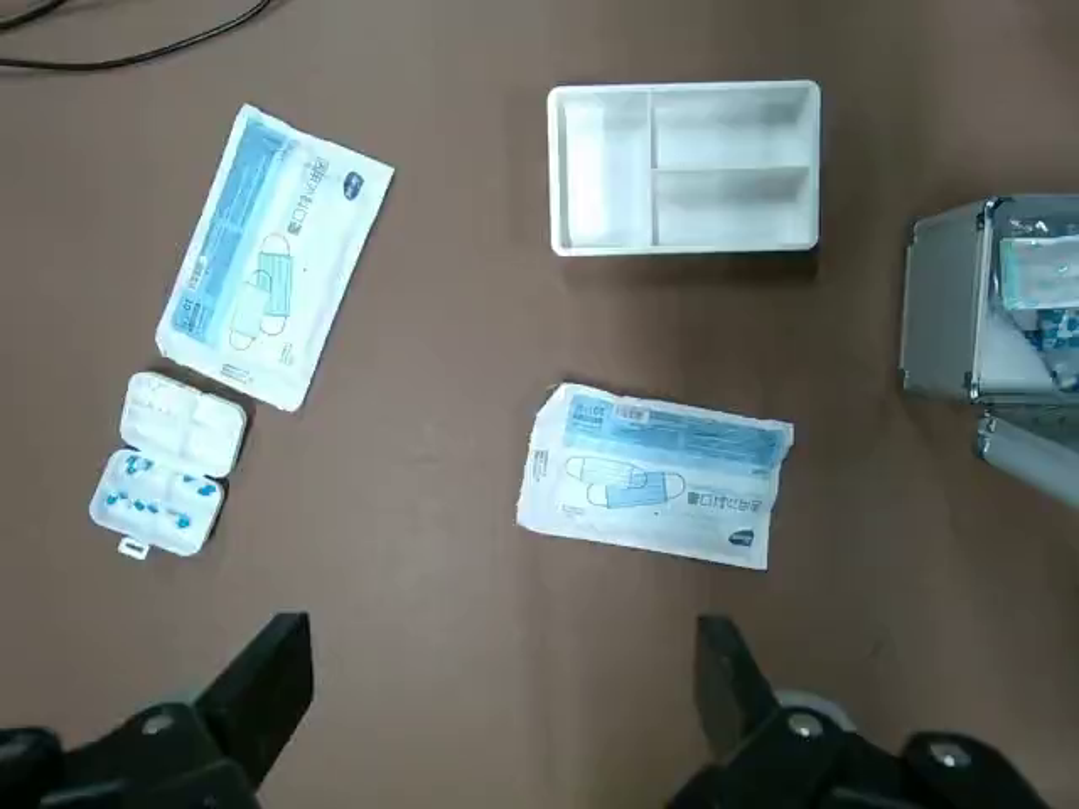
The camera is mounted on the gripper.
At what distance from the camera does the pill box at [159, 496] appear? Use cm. 61.8 cm
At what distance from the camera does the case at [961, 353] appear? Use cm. 51.8 cm
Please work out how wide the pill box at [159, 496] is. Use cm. 11.0 cm
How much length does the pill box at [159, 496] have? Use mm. 176 mm
